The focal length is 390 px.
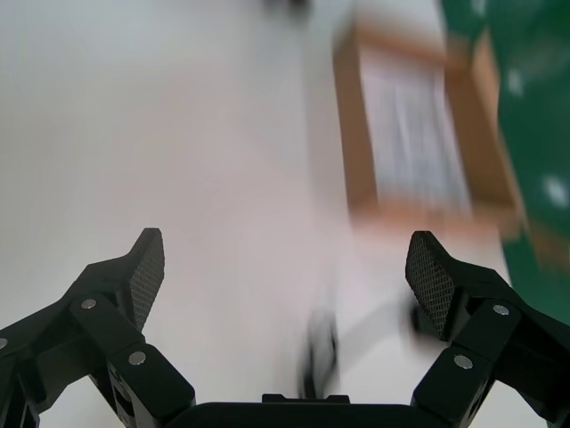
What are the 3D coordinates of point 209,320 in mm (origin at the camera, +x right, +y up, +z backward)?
(-59, -83, -300)

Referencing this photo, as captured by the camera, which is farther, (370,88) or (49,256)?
(370,88)

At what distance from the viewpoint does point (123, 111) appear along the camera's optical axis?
0.344 meters

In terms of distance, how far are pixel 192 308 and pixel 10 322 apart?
126 mm

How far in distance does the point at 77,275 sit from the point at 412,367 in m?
0.283

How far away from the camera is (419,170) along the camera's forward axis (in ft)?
1.395

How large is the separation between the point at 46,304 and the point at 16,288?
0.025 m

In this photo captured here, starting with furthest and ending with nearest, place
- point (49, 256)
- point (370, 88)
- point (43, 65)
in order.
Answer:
point (370, 88) > point (43, 65) > point (49, 256)

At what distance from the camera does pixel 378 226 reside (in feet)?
1.239

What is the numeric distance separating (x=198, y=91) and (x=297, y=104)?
102mm

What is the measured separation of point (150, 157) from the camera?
33.5 cm

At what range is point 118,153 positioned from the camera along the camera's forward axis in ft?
1.075

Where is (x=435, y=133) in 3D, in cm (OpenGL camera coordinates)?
(17.3, 9.3, -45.6)

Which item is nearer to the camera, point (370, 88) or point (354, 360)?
point (354, 360)

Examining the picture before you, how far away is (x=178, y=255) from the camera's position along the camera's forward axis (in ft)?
1.020

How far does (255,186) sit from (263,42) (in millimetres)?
173

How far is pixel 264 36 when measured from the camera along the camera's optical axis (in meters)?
0.422

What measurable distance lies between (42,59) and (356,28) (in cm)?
32.5

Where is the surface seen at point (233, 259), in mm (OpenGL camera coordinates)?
(-43, -38, -324)

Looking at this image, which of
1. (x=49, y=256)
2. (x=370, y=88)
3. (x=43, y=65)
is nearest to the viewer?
(x=49, y=256)

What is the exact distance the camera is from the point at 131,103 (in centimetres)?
34.9

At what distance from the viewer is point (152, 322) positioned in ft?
0.941

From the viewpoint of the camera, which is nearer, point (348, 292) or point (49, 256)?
point (49, 256)
